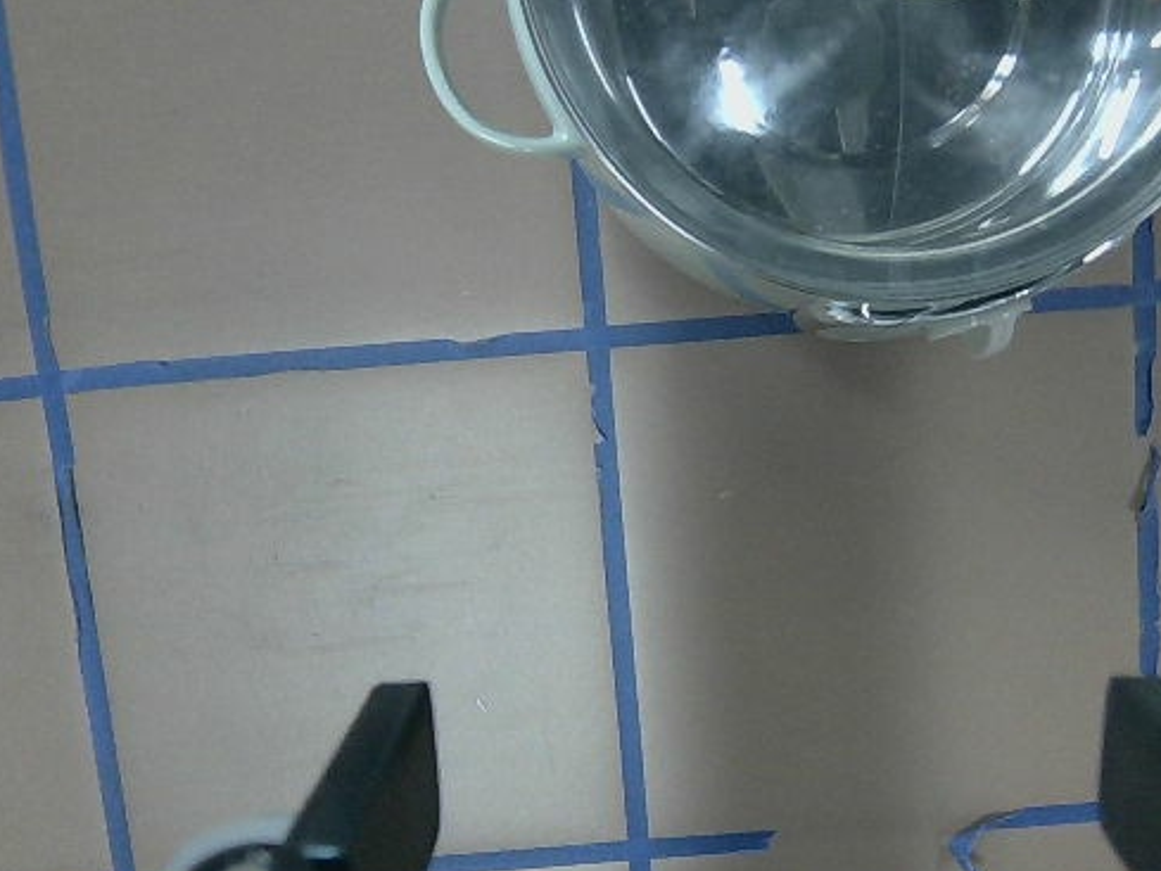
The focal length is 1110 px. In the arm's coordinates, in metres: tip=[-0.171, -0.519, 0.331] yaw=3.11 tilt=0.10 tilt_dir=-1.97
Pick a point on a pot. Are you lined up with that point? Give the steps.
Pot: at (882, 103)
Going straight down, the gripper lands at: (703, 446)
Error right in the image: about 0.073 m
Error up in the image: about 0.139 m
Image right, in the arm's axes = (cos(yaw), sin(yaw)) = (cos(3.11), sin(3.11)) = (-1.000, 0.032)
Image up, in the arm's axes = (-sin(yaw), cos(yaw)) = (-0.032, -1.000)
Move = error right * image right + error up * image up = 0.073 * (-1.000, 0.032) + 0.139 * (-0.032, -1.000) = (-0.077, -0.137) m
Target = tip + move = (-0.171, -0.519) + (-0.077, -0.137) = (-0.248, -0.656) m
Length of the move = sqrt((-0.077)^2 + (-0.137)^2) = 0.157 m
Lined up (within 0.02 m)? 0.157 >= 0.02, so no
